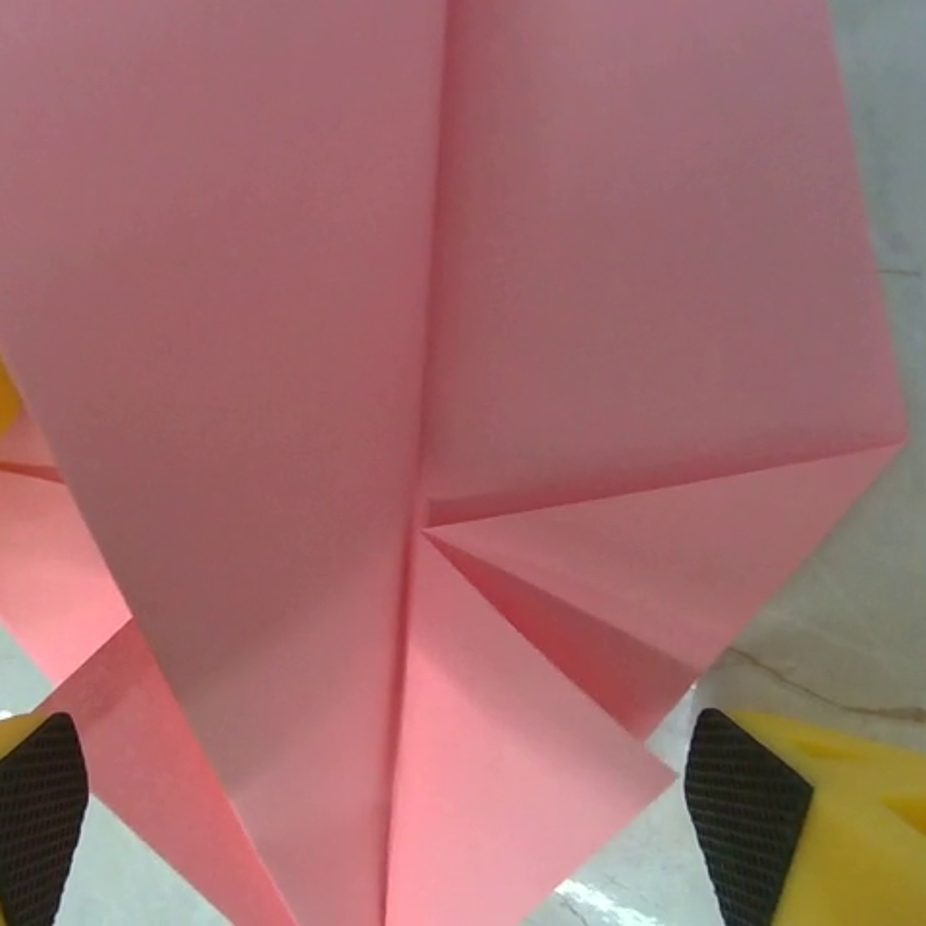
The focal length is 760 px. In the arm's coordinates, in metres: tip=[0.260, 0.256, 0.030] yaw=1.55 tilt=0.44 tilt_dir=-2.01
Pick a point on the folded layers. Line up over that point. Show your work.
Folded layers: at (346, 348)
Spot straight below the gripper: (423, 693)
Error right in the image ≈ -0.007 m
Error up in the image ≈ 0.048 m
Image right, in the arm's axes = (cos(yaw), sin(yaw)) = (cos(1.55), sin(1.55)) = (0.021, 1.000)
Image up, in the arm's axes = (-sin(yaw), cos(yaw)) = (-1.000, 0.021)
Move = error right × image right + error up × image up = -0.007 × (0.021, 1.000) + 0.048 × (-1.000, 0.021) = (-0.048, -0.006) m
Target = tip + move = (0.260, 0.256) + (-0.048, -0.006) = (0.212, 0.250) m
Distance to move = √((-0.048)² + (-0.006)²) = 0.048 m
Already lined up (within 0.02 m)? 0.048 ≥ 0.02, so no
